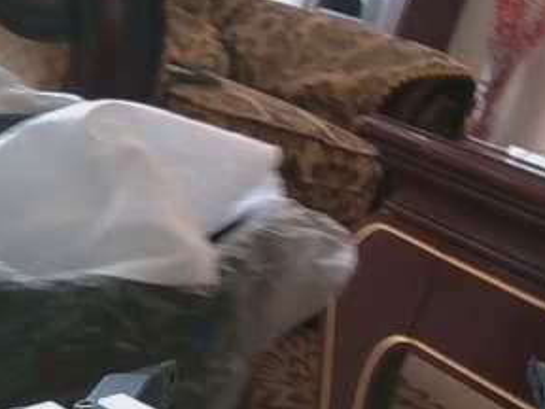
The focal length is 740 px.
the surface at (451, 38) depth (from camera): 299 centimetres
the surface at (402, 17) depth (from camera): 275 centimetres
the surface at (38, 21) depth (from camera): 90 centimetres
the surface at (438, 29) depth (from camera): 292 centimetres
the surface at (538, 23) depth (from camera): 268 centimetres
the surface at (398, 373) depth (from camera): 75 centimetres
